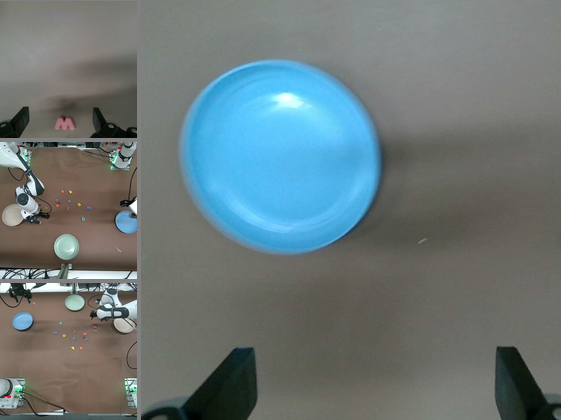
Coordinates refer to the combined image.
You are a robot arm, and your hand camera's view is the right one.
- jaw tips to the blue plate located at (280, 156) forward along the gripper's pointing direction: 11 in
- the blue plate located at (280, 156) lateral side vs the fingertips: left
